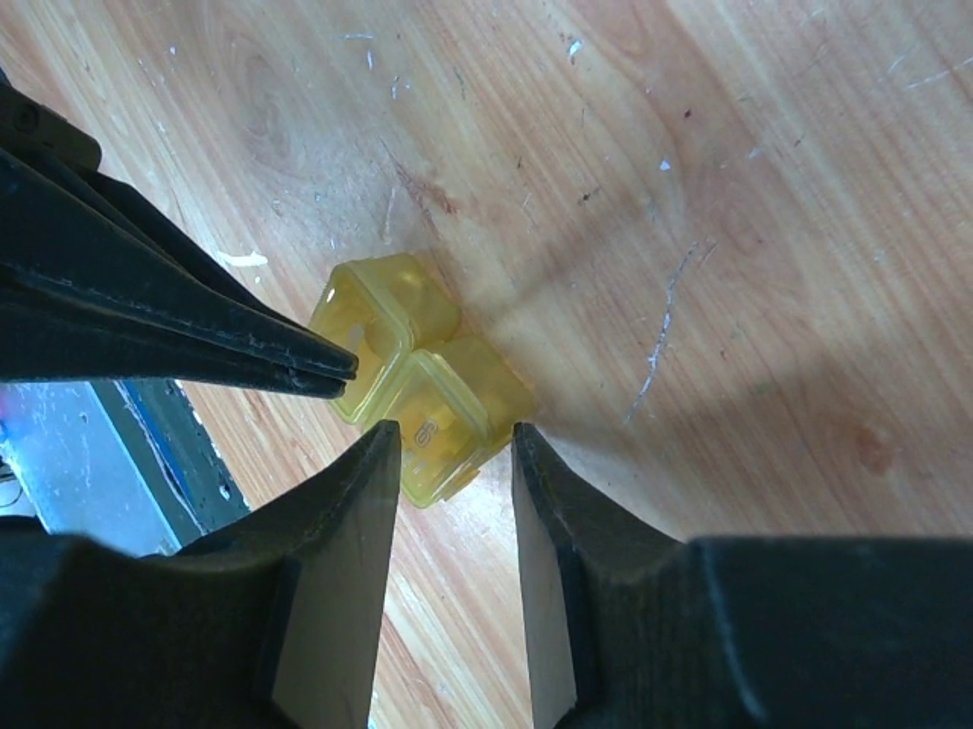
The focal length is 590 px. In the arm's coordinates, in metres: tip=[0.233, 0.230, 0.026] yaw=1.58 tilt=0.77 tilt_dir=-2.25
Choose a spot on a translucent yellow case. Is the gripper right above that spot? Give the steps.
Translucent yellow case: at (383, 310)
Spot straight below the gripper: (456, 438)
Error right in the picture ≈ -0.018 m
Error up in the picture ≈ 0.031 m
Picture right, in the arm's axes = (cos(yaw), sin(yaw)) = (cos(1.58), sin(1.58)) = (-0.009, 1.000)
Picture up, in the arm's axes = (-sin(yaw), cos(yaw)) = (-1.000, -0.009)
Move = error right × picture right + error up × picture up = -0.018 × (-0.009, 1.000) + 0.031 × (-1.000, -0.009) = (-0.031, -0.018) m
Goal = tip + move = (0.233, 0.230) + (-0.031, -0.018) = (0.202, 0.212) m
Length of the move = √((-0.031)² + (-0.018)²) = 0.036 m
Lined up (within 0.02 m)? 0.036 ≥ 0.02, so no
